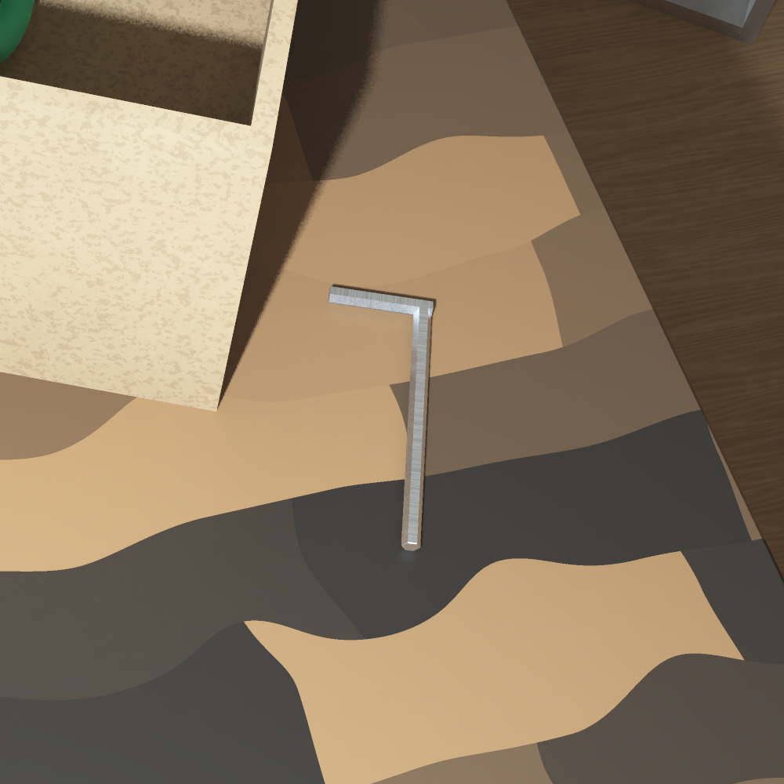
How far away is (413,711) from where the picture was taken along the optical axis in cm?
53.5

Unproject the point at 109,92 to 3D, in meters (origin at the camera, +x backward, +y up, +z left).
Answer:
(-0.623, 0.093, 0.088)

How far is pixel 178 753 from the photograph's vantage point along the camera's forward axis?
517mm

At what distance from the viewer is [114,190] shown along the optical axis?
0.492m

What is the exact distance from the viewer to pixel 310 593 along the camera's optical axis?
54.8 centimetres

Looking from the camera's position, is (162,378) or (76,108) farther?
(162,378)

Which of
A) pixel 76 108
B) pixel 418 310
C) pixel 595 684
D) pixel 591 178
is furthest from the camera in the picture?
pixel 591 178

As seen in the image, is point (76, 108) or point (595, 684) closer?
point (76, 108)

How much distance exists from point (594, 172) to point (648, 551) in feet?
3.964

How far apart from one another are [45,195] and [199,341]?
6.8 centimetres

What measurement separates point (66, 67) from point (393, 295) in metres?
0.128

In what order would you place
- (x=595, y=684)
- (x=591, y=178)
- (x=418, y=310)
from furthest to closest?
(x=591, y=178) → (x=418, y=310) → (x=595, y=684)

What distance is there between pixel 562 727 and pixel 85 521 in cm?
14.1

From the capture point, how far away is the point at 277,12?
0.496m

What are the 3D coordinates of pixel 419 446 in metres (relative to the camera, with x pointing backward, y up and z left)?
(-0.574, -0.016, -0.008)

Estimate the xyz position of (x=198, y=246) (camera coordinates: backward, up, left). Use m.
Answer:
(-0.508, 0.037, 0.049)

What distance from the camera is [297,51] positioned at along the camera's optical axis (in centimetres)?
65.0

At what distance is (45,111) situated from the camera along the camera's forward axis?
1.541ft

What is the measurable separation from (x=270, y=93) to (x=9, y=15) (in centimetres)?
16.9

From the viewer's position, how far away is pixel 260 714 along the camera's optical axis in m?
0.527

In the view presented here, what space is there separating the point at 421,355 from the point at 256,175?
0.405ft

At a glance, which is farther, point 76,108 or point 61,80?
point 61,80

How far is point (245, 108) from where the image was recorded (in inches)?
24.78
